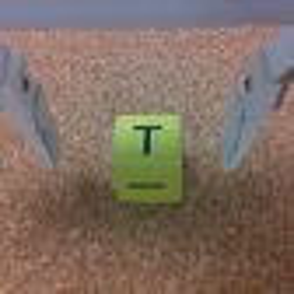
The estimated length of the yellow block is 4 cm.
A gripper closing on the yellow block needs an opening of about 3 cm.
